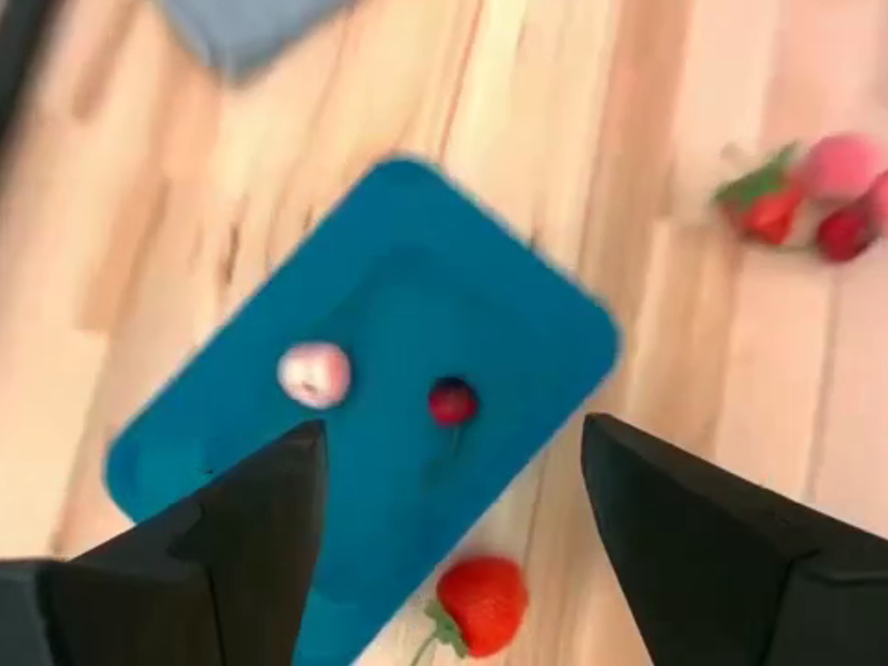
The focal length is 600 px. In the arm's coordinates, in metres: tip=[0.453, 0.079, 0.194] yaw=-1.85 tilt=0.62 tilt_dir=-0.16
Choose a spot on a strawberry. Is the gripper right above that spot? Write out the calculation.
Strawberry: at (478, 611)
Going straight down, the gripper lands at: (452, 479)
Error right in the image ≈ 0.009 m
Error up in the image ≈ -0.055 m
Image right, in the arm's axes = (cos(yaw), sin(yaw)) = (cos(-1.85), sin(-1.85)) = (-0.276, -0.961)
Image up, in the arm's axes = (-sin(yaw), cos(yaw)) = (0.961, -0.276)
Move = error right * image right + error up * image up = 0.009 * (-0.276, -0.961) + (-0.055) * (0.961, -0.276) = (-0.055, 0.007) m
Goal = tip + move = (0.453, 0.079) + (-0.055, 0.007) = (0.398, 0.086) m
Length of the move = sqrt((-0.055)^2 + 0.007^2) = 0.055 m
Lined up (within 0.02 m)? 0.055 >= 0.02, so no
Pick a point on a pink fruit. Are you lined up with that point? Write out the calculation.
Pink fruit: at (840, 165)
Going straight down, the gripper lands at: (452, 479)
Error right in the image ≈ 0.185 m
Error up in the image ≈ 0.141 m
Image right, in the arm's axes = (cos(yaw), sin(yaw)) = (cos(-1.85), sin(-1.85)) = (-0.276, -0.961)
Image up, in the arm's axes = (-sin(yaw), cos(yaw)) = (0.961, -0.276)
Move = error right * image right + error up * image up = 0.185 * (-0.276, -0.961) + 0.141 * (0.961, -0.276) = (0.084, -0.217) m
Goal = tip + move = (0.453, 0.079) + (0.084, -0.217) = (0.537, -0.138) m
Length of the move = sqrt(0.084^2 + (-0.217)^2) = 0.233 m
Lined up (within 0.02 m)? 0.233 >= 0.02, so no
